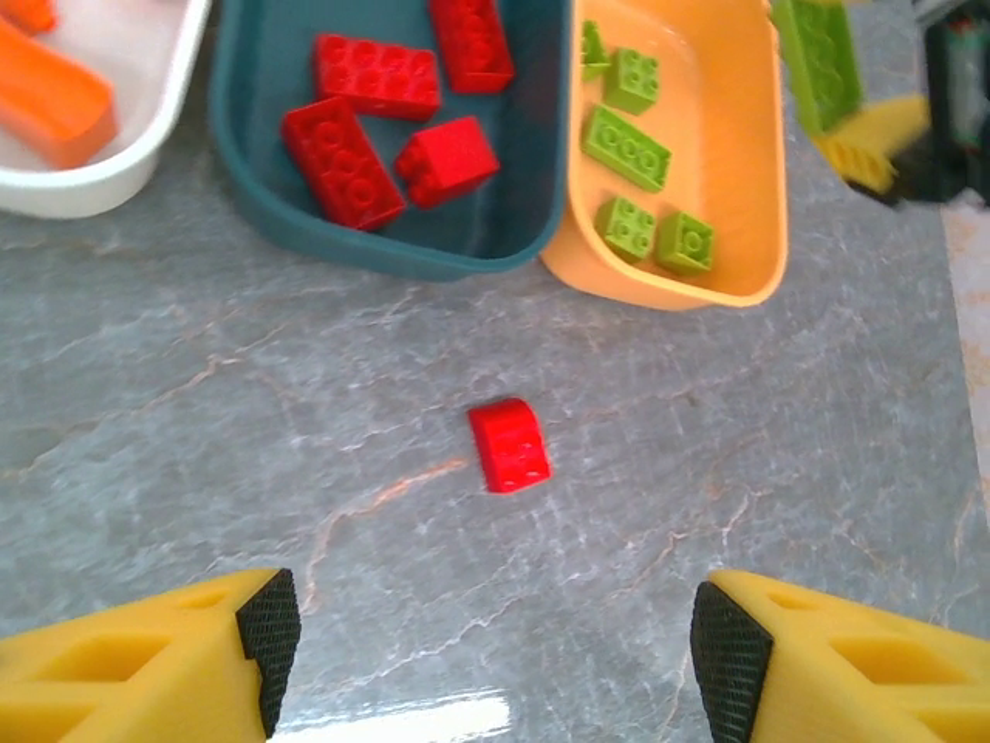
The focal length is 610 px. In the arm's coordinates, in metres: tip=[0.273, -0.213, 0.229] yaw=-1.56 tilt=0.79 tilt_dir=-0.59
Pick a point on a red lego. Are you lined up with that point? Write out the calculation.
Red lego: pixel (356, 192)
Spot straight below the gripper: (270, 522)
Error right in the picture: about 0.031 m
Error up in the picture: about 0.160 m
Picture right, in the arm's axes = (cos(yaw), sin(yaw)) = (cos(-1.56), sin(-1.56)) = (0.011, -1.000)
Picture up, in the arm's axes = (-sin(yaw), cos(yaw)) = (1.000, 0.011)
Move = error right * picture right + error up * picture up = 0.031 * (0.011, -1.000) + 0.160 * (1.000, 0.011) = (0.160, -0.029) m
Target = tip + move = (0.273, -0.213) + (0.160, -0.029) = (0.433, -0.242) m
Length of the move = sqrt(0.160^2 + (-0.029)^2) = 0.163 m
Lined up (within 0.02 m)? 0.163 >= 0.02, so no
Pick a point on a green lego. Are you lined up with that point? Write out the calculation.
Green lego: pixel (610, 140)
Spot straight below the gripper: (270, 522)
Error right in the picture: about 0.199 m
Error up in the picture: about 0.236 m
Picture right, in the arm's axes = (cos(yaw), sin(yaw)) = (cos(-1.56), sin(-1.56)) = (0.011, -1.000)
Picture up, in the arm's axes = (-sin(yaw), cos(yaw)) = (1.000, 0.011)
Move = error right * picture right + error up * picture up = 0.199 * (0.011, -1.000) + 0.236 * (1.000, 0.011) = (0.238, -0.196) m
Target = tip + move = (0.273, -0.213) + (0.238, -0.196) = (0.511, -0.409) m
Length of the move = sqrt(0.238^2 + (-0.196)^2) = 0.308 m
Lined up (within 0.02 m)? 0.308 >= 0.02, so no
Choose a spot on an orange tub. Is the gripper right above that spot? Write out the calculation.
Orange tub: pixel (716, 116)
Spot straight below the gripper: (270, 522)
Error right in the picture: about 0.292 m
Error up in the picture: about 0.274 m
Picture right, in the arm's axes = (cos(yaw), sin(yaw)) = (cos(-1.56), sin(-1.56)) = (0.011, -1.000)
Picture up, in the arm's axes = (-sin(yaw), cos(yaw)) = (1.000, 0.011)
Move = error right * picture right + error up * picture up = 0.292 * (0.011, -1.000) + 0.274 * (1.000, 0.011) = (0.277, -0.289) m
Target = tip + move = (0.273, -0.213) + (0.277, -0.289) = (0.550, -0.502) m
Length of the move = sqrt(0.277^2 + (-0.289)^2) = 0.400 m
Lined up (within 0.02 m)? 0.400 >= 0.02, so no
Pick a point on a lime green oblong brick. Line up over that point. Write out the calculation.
Lime green oblong brick: pixel (815, 37)
Spot straight below the gripper: (270, 522)
Error right in the picture: about 0.194 m
Error up in the picture: about 0.207 m
Picture right, in the arm's axes = (cos(yaw), sin(yaw)) = (cos(-1.56), sin(-1.56)) = (0.011, -1.000)
Picture up, in the arm's axes = (-sin(yaw), cos(yaw)) = (1.000, 0.011)
Move = error right * picture right + error up * picture up = 0.194 * (0.011, -1.000) + 0.207 * (1.000, 0.011) = (0.209, -0.192) m
Target = tip + move = (0.273, -0.213) + (0.209, -0.192) = (0.482, -0.405) m
Length of the move = sqrt(0.209^2 + (-0.192)^2) = 0.284 m
Lined up before the move (within 0.02 m)? 0.284 >= 0.02, so no
